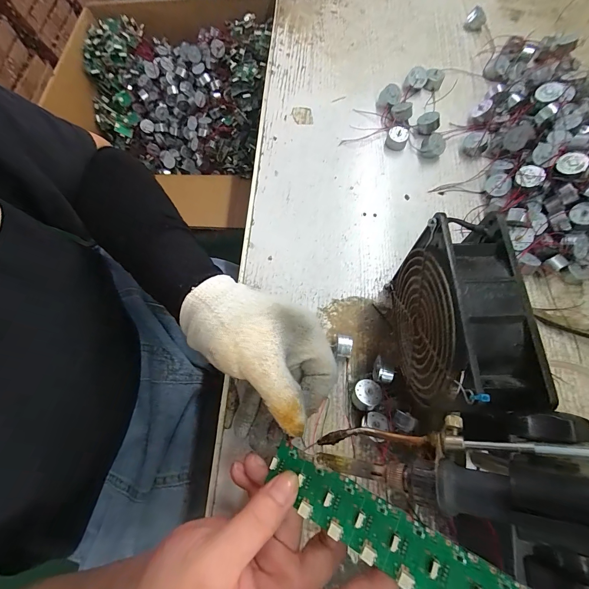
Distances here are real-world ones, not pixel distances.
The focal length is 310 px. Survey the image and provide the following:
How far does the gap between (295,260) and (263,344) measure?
5.42 inches

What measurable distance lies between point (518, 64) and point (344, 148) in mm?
244

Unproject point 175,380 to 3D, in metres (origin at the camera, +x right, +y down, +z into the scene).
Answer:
(-0.143, 0.104, 0.368)

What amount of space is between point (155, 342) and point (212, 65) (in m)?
0.479

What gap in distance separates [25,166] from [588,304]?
0.504m

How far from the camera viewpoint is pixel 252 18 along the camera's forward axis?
499mm

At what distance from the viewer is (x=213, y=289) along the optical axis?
214 mm

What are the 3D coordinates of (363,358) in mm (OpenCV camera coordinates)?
(64, 59, 283)

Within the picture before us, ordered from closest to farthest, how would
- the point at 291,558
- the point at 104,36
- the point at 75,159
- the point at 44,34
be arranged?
the point at 291,558 → the point at 75,159 → the point at 104,36 → the point at 44,34

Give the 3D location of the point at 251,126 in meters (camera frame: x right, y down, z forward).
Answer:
(-0.073, -0.287, 0.525)

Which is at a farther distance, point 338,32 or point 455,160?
point 338,32

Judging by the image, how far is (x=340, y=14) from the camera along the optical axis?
17.64 inches

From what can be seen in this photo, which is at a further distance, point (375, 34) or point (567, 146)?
point (375, 34)

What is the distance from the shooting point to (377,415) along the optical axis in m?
0.254

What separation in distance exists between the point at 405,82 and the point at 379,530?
45.9 centimetres

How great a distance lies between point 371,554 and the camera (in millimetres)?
163

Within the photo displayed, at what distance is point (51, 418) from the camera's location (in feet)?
0.857

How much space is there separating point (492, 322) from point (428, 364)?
2.06 inches

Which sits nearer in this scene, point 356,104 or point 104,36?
point 356,104

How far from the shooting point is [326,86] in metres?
0.403

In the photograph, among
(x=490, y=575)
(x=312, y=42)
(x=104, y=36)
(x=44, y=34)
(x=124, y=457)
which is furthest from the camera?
(x=44, y=34)

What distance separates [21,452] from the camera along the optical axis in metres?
0.232

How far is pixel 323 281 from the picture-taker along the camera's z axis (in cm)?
30.8
